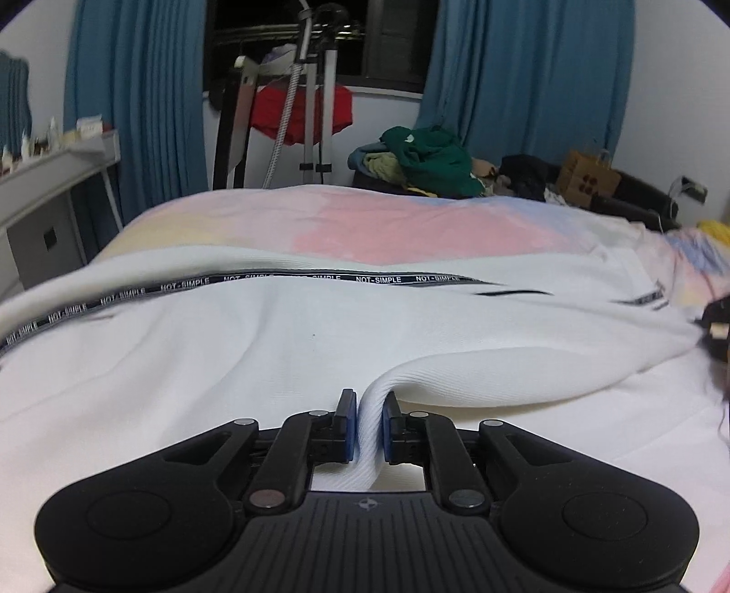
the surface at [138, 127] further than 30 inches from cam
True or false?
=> True.
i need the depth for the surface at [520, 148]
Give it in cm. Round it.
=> 161 centimeters.
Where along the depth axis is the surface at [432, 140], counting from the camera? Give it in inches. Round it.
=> 52 inches.
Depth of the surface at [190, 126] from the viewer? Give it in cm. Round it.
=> 130 centimeters.
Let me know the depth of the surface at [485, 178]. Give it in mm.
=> 1471 millimeters.
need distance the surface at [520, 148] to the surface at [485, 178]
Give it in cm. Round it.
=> 43 centimeters.
